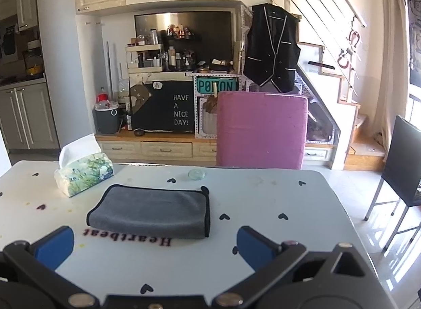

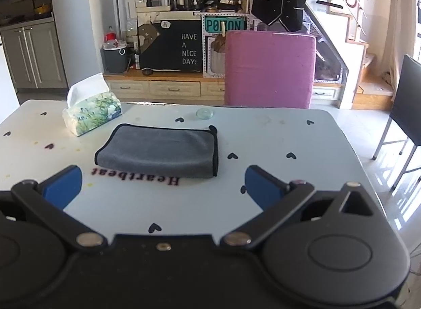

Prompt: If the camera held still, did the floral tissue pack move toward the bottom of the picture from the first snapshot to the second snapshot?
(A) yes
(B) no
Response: (B) no

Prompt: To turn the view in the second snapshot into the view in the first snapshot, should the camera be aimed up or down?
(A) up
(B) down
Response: (A) up

